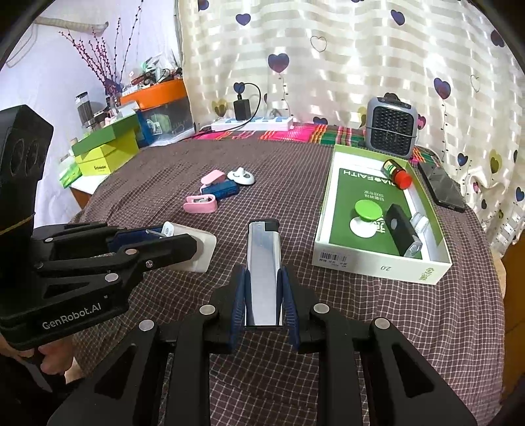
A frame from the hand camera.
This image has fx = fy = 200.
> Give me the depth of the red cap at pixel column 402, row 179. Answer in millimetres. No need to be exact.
258 mm
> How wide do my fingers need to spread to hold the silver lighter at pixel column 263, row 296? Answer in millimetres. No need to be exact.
17 mm
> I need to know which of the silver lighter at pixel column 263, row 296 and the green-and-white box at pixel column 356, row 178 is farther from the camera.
the green-and-white box
